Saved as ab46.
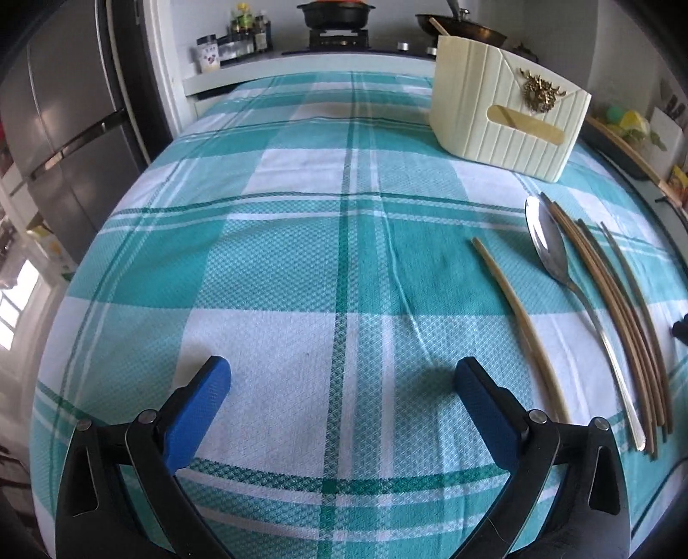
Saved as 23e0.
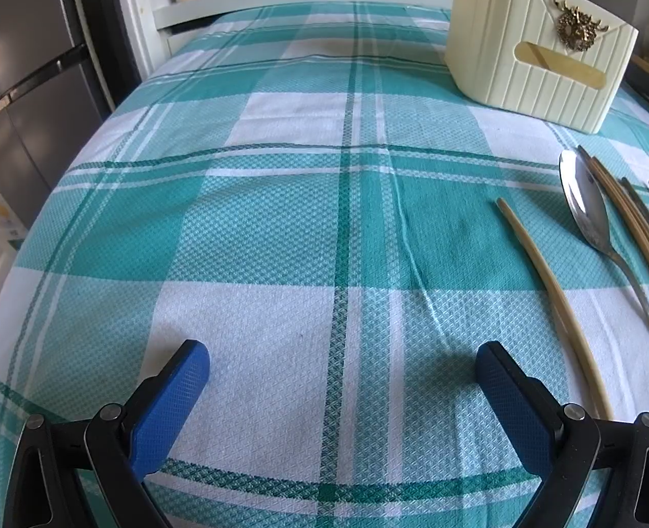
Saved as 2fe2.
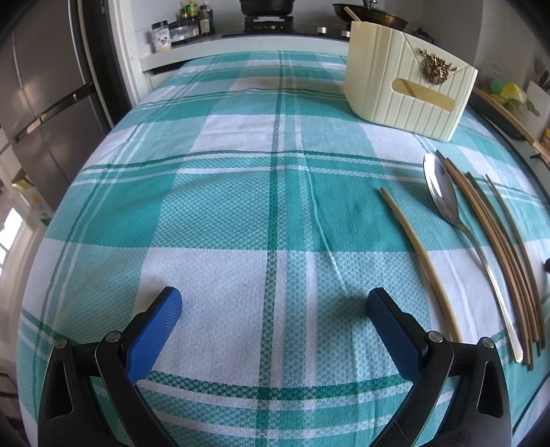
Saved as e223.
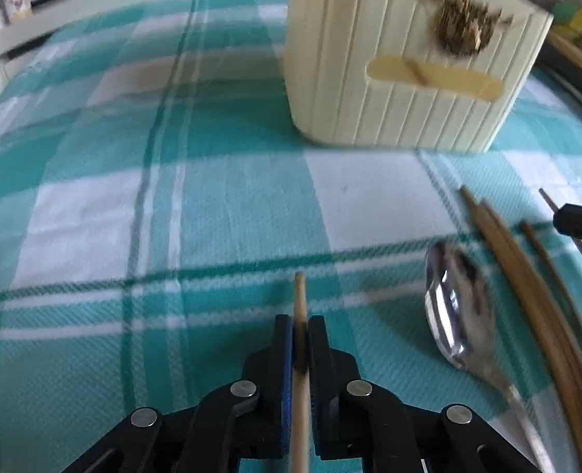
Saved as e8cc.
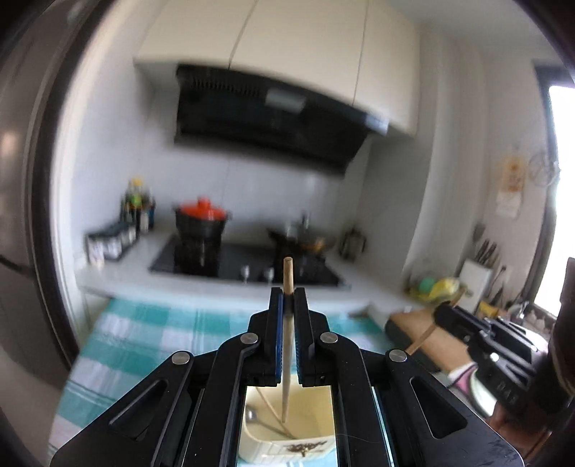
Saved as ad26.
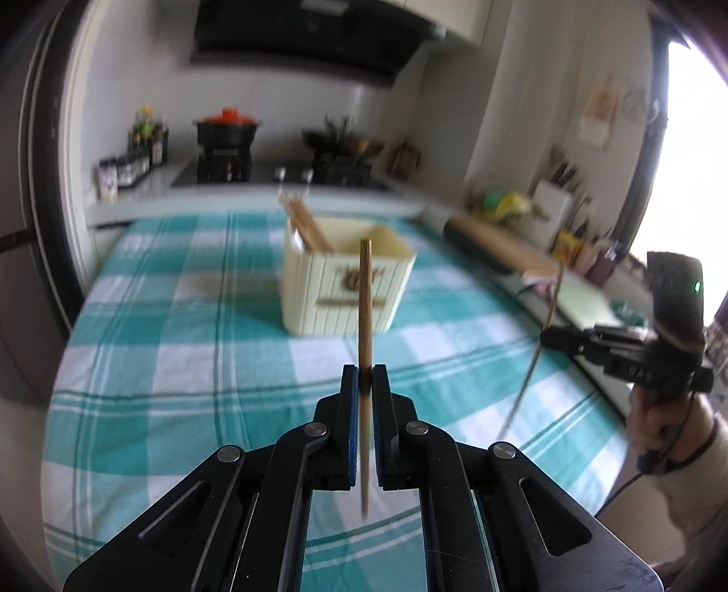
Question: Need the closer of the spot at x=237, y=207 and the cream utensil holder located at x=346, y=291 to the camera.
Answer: cream utensil holder located at x=346, y=291

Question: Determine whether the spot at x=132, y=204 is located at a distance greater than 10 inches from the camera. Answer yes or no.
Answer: Yes

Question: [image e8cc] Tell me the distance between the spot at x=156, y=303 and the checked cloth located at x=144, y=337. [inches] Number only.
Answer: 5.7

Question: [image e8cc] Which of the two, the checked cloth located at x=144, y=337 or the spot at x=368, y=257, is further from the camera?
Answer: spot at x=368, y=257

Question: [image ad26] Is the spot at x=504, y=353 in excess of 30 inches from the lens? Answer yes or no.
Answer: No

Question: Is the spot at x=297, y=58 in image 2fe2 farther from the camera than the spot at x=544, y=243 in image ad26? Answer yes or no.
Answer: No

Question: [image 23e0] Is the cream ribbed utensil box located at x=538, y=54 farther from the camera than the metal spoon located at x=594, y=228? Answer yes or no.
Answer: Yes

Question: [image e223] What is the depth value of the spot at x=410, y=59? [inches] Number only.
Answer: 5.7

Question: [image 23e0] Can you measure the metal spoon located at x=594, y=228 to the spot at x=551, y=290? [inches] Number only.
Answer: 2.3

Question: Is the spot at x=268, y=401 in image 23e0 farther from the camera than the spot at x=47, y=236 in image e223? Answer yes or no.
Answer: No

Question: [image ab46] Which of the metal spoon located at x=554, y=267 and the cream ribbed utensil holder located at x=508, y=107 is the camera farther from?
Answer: cream ribbed utensil holder

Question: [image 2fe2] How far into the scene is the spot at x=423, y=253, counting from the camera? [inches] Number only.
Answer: 4.7

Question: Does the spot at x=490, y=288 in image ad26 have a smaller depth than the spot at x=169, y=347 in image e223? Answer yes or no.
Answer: No

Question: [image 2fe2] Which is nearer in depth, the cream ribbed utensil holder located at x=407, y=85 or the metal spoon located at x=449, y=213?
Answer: metal spoon

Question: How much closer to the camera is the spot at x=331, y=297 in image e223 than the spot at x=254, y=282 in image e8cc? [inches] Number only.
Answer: 23.9

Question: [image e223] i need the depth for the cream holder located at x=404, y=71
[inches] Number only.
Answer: 6.0

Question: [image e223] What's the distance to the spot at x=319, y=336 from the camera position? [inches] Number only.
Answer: 3.7

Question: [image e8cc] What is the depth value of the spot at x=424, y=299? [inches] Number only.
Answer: 31.1

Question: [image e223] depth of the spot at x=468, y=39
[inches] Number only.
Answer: 5.1

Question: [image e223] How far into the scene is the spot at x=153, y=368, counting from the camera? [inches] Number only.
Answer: 4.5

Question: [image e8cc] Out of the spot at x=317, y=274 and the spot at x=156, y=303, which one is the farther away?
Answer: spot at x=317, y=274

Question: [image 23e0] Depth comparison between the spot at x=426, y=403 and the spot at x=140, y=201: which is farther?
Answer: spot at x=140, y=201

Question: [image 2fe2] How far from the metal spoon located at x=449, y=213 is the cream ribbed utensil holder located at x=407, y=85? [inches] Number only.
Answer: 6.0

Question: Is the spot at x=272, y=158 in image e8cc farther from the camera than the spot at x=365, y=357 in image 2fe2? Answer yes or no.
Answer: Yes

